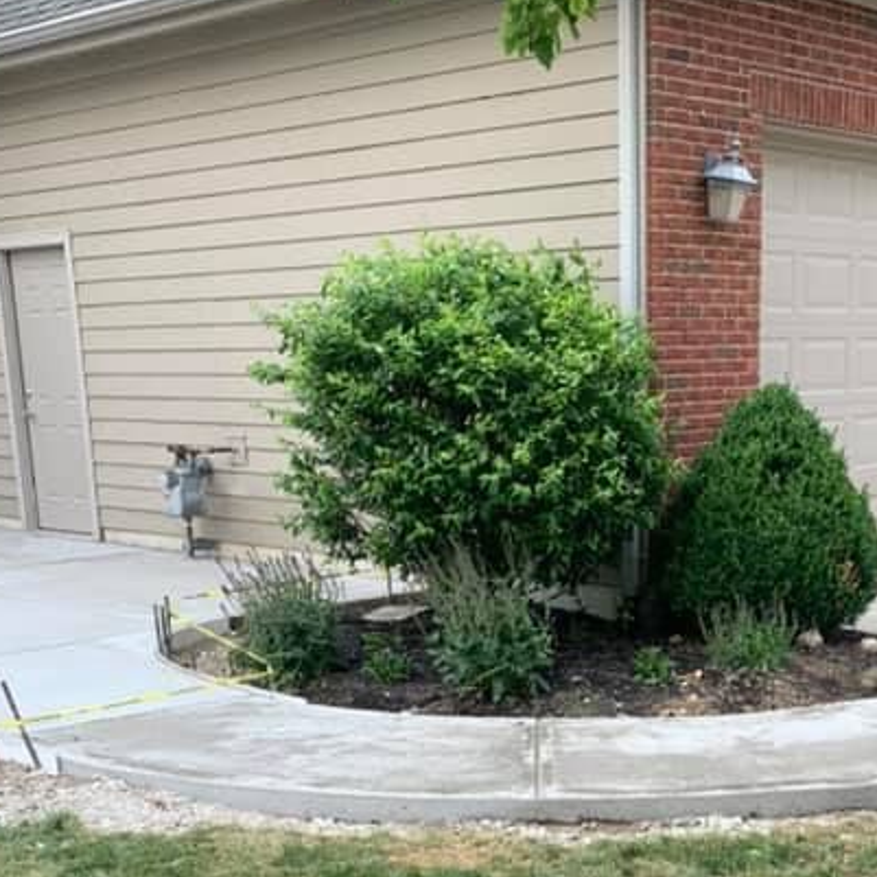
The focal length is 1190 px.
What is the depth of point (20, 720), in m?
4.41
